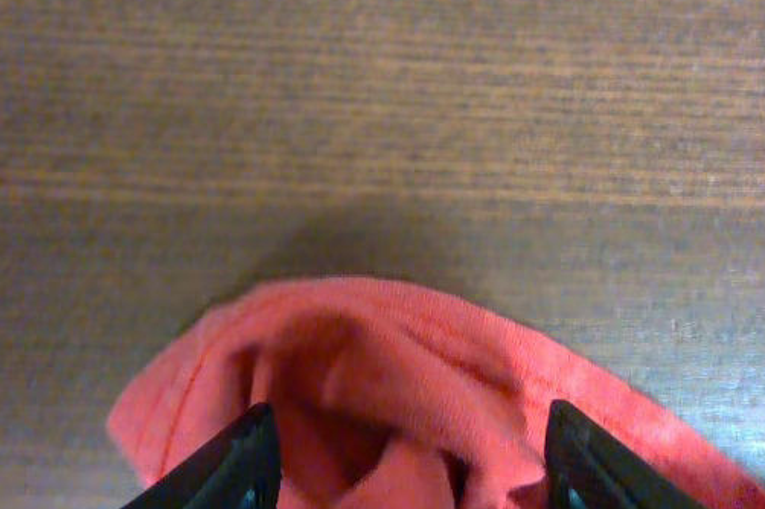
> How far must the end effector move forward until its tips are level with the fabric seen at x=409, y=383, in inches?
0.4 inches
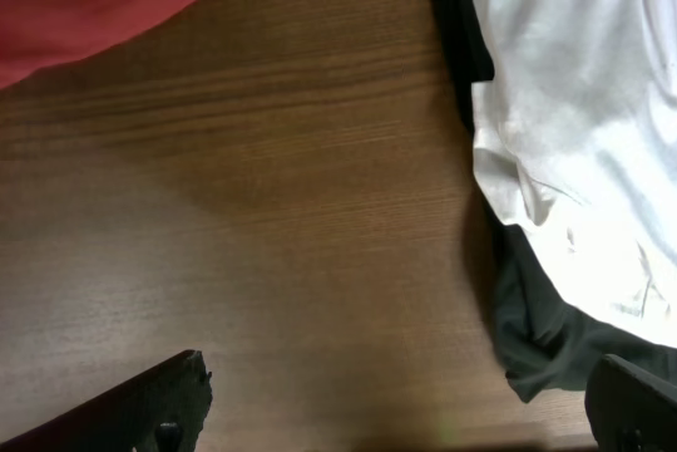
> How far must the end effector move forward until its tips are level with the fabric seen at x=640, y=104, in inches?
5.1 inches
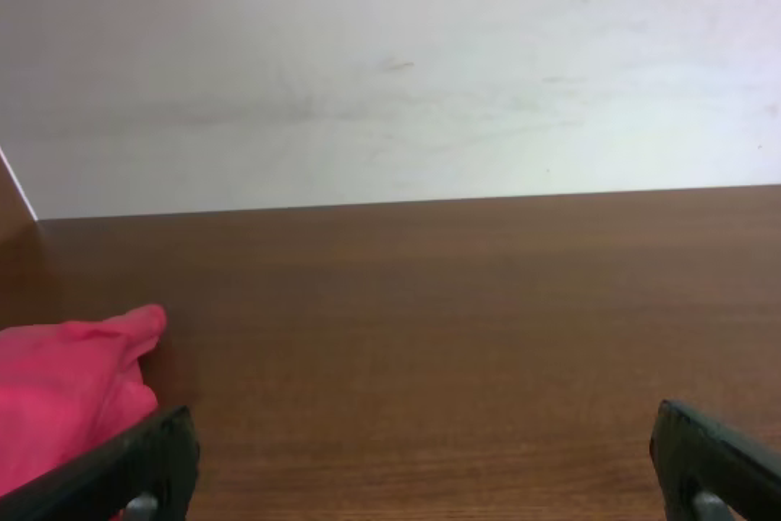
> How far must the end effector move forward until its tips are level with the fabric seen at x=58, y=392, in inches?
5.4 inches
